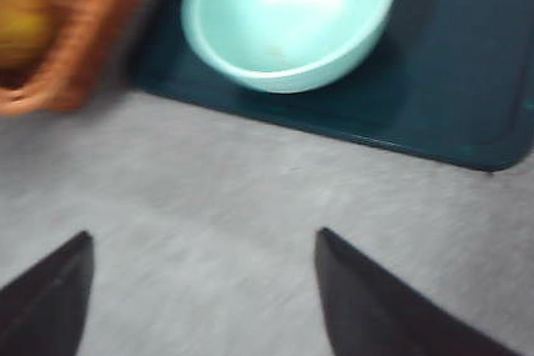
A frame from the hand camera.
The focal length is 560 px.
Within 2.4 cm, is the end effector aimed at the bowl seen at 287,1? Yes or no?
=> no
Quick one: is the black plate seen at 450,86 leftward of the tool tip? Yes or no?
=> no
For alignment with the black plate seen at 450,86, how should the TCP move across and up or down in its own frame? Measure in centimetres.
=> right by 14.4, down by 3.2
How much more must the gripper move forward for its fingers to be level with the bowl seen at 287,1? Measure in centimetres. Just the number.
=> 29.0
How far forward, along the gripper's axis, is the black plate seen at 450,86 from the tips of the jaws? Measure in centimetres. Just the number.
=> 20.6
